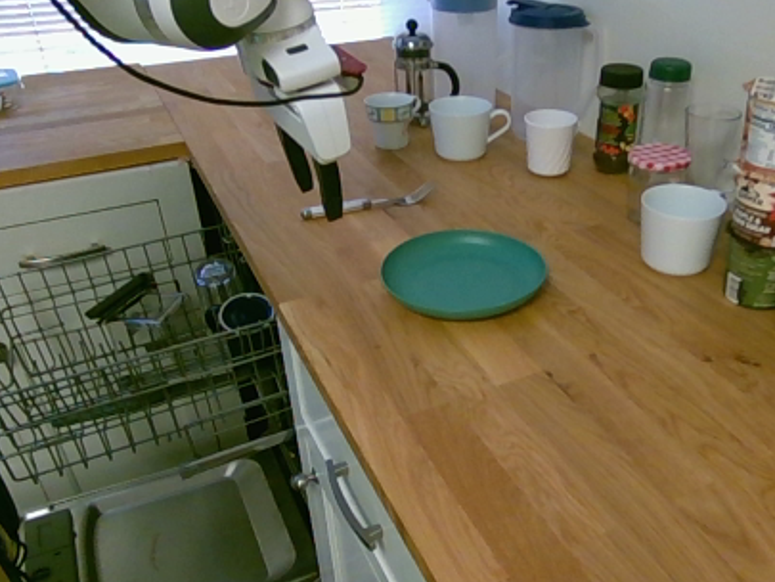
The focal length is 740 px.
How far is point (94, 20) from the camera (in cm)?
68.5
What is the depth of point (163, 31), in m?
0.647
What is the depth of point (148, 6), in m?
0.633
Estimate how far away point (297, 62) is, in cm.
71.8
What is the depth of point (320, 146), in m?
0.747
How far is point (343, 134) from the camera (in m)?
0.754
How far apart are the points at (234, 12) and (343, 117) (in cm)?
14.1
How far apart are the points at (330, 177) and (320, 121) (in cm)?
9.2
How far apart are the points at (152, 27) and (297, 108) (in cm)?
14.1
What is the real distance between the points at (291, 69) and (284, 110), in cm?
9.0
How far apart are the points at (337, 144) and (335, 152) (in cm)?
0.8
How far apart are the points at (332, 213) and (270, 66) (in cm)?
18.7
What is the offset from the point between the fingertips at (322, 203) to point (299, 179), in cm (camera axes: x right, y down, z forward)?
-3.1, -3.2, 1.1
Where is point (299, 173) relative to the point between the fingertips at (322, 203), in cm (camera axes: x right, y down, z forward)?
-3.0, -3.9, 0.7
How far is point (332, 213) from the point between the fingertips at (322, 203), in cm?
5.1
